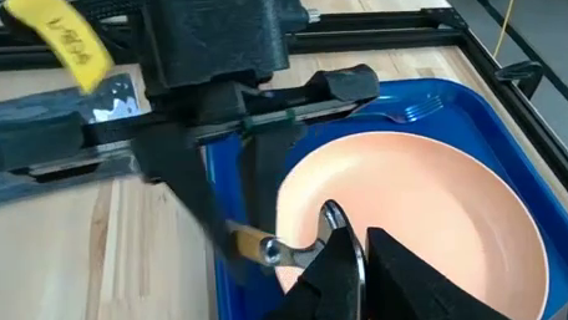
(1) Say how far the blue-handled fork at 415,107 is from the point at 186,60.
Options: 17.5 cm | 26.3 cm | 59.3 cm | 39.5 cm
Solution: 39.5 cm
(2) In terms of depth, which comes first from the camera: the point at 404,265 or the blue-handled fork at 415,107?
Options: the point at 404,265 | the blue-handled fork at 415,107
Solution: the point at 404,265
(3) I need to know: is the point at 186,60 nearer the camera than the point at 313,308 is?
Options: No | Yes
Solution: No
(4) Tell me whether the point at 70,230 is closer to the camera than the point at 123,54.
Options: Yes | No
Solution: Yes
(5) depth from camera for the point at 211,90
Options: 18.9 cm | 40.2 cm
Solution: 18.9 cm
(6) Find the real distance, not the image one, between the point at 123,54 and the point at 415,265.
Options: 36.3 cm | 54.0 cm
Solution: 54.0 cm
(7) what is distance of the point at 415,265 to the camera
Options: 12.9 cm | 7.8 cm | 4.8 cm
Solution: 7.8 cm
